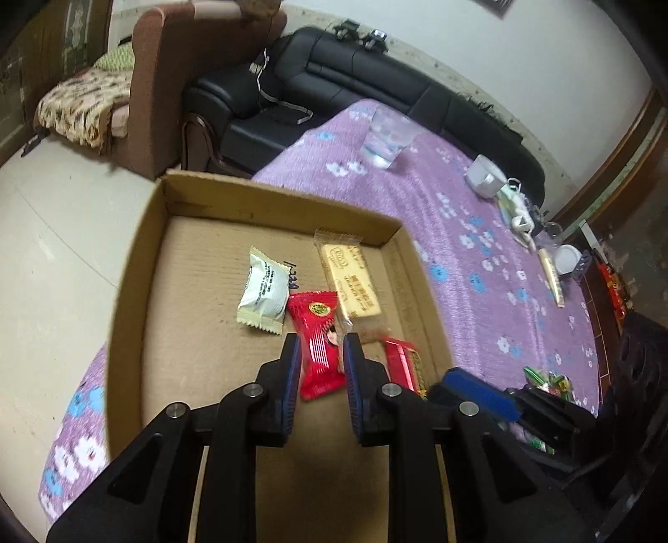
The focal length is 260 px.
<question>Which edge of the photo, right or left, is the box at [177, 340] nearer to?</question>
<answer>Left</answer>
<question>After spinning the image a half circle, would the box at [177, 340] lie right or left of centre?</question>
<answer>Right</answer>
